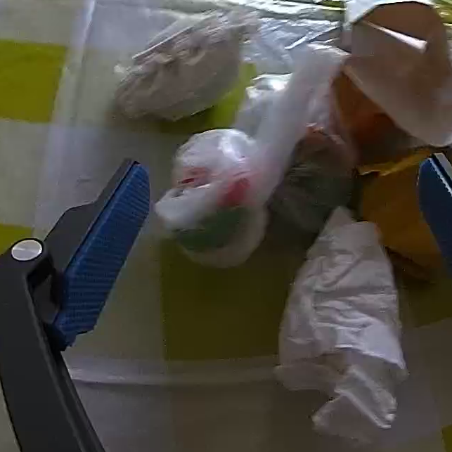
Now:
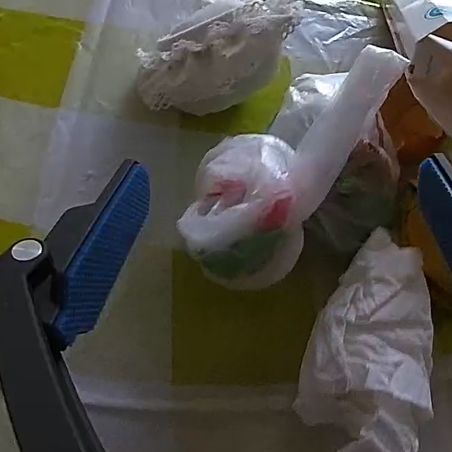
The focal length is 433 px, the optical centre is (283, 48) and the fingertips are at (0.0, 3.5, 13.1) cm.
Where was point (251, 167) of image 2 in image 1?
[214, 155]
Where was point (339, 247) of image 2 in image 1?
[304, 225]
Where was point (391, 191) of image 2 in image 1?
[348, 173]
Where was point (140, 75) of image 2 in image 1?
[119, 89]
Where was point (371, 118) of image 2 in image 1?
[317, 107]
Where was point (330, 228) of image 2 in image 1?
[295, 209]
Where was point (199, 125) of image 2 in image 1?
[177, 129]
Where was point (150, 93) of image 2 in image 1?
[128, 104]
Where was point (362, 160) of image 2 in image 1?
[315, 146]
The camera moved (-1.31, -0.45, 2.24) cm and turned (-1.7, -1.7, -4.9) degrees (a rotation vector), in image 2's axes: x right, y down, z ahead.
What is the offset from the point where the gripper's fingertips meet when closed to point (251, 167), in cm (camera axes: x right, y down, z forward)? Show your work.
Same point in image 1: (214, 155)
Lens distortion: small
With the camera's turn undone = (214, 155) rotated by (1.7, 1.7, 4.9) degrees = (219, 135)
Disparity in x = 219 - 251 = -32 px
Pixels from centre = 219 - 283 = -64 px
Depth = (focal length × move right - pixels from centre × move ahead) / disparity = (433 × (-1.31) - (-64) × 2.24) / (-32) = (-567.23 - (-143.36)) / (-32) = -423.87 / (-32) = 13.2 cm
Right of the camera ≈ -1.0 cm
Down from the camera ≈ 3.8 cm
From the fingertips = (right, down, depth) - fingertips = (-1.0, 3.8, 13.2) - (0.0, 3.5, 13.1) = (-1.0, 0.3, 0.1) cm
Is that point where the fingertips would close? yes
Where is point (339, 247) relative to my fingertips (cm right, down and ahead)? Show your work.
Same point in image 1: (304, 225)
Lens distortion: too large to triangulate
Estimated depth ≈ 15.2 cm
Right of the camera ≈ 2.1 cm
Down from the camera ≈ 7.6 cm
From the fingertips = (right, down, depth) - fingertips = (2.1, 7.6, 15.2) - (0.0, 3.5, 13.1) = (2.1, 4.1, 2.1) cm
Is that point where the fingertips would close? no
